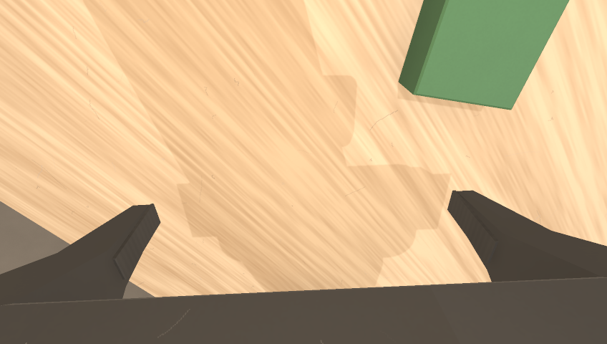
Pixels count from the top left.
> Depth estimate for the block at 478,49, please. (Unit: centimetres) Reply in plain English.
10.4 centimeters, roughly.
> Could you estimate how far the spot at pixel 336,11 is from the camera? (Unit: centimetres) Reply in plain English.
That's 11.8 centimeters.
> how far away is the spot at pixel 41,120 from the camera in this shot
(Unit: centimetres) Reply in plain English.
Close to 14.1 centimeters.
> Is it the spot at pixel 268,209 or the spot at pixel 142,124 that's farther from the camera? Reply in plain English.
The spot at pixel 268,209 is more distant.
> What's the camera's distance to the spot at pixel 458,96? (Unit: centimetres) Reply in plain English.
Looks like 11.2 centimeters.
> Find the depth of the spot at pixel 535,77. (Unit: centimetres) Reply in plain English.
Close to 13.1 centimeters.
